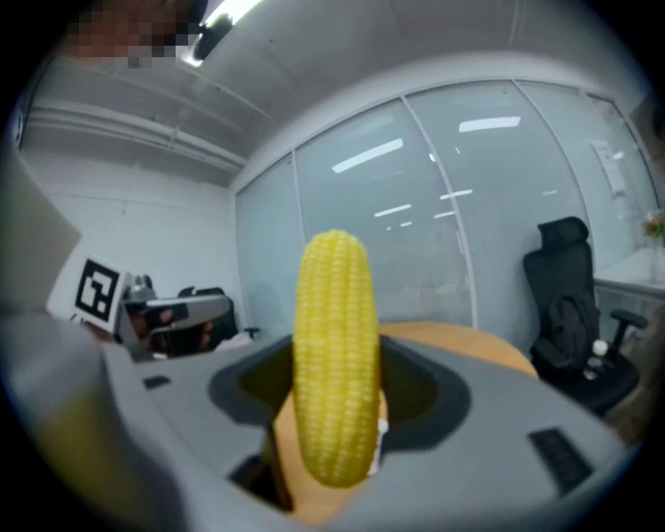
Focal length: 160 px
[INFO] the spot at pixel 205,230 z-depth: 164.4 centimetres
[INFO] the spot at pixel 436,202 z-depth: 80.8 centimetres
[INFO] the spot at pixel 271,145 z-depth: 153.4 centimetres
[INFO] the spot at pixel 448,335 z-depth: 58.5 centimetres
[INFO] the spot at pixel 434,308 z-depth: 82.3 centimetres
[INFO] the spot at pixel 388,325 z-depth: 92.2 centimetres
